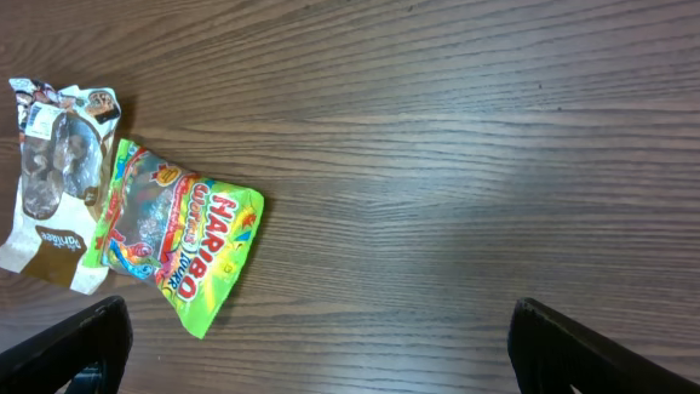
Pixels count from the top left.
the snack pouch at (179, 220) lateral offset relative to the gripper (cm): left 13.3
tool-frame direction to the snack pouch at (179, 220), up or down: down
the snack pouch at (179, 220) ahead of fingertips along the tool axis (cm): 25.0
